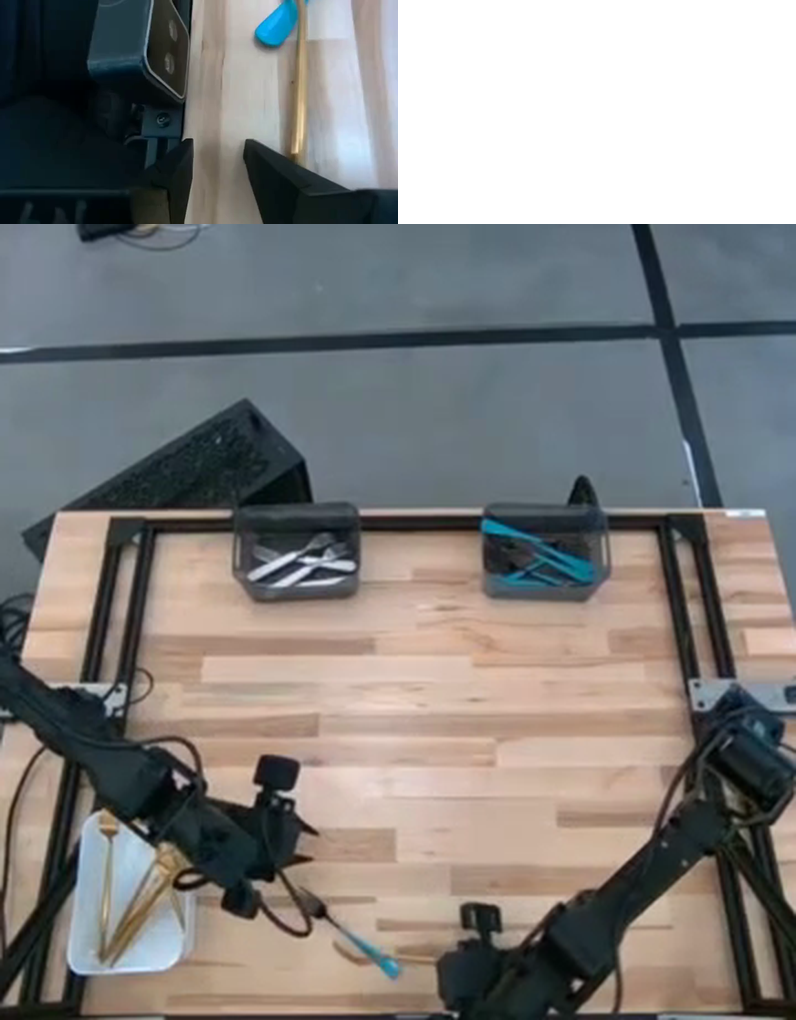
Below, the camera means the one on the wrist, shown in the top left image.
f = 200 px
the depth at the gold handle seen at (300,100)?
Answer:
Roughly 0.095 meters.
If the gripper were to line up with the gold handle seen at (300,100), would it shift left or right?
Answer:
Right.
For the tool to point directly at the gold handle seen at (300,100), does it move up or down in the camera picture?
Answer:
Up.
